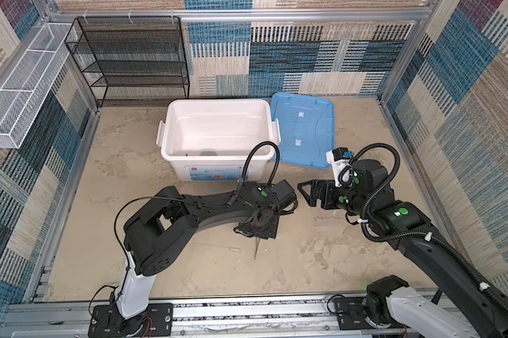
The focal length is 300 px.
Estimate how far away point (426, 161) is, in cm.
103.2
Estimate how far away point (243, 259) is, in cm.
83.6
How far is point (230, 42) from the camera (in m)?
1.08
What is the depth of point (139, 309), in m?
0.63
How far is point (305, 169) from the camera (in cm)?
102.5
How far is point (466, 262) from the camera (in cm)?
48.1
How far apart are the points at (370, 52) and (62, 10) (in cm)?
107.0
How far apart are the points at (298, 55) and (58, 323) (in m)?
1.09
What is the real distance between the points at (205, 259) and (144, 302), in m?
0.24
